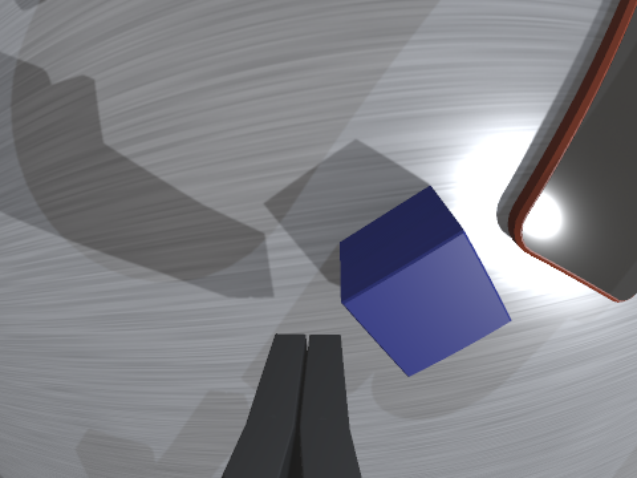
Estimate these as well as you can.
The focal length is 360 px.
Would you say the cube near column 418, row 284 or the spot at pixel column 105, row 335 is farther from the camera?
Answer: The spot at pixel column 105, row 335
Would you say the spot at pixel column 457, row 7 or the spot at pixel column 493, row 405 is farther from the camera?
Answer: The spot at pixel column 493, row 405
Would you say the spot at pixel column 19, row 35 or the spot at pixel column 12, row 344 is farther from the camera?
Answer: The spot at pixel column 12, row 344
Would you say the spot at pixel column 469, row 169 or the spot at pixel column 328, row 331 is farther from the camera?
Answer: The spot at pixel column 328, row 331
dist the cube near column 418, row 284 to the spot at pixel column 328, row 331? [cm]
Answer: About 5.5 centimetres
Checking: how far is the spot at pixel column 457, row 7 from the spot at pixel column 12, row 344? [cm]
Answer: About 24.3 centimetres
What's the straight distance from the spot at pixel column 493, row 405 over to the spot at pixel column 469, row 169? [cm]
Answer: About 11.3 centimetres
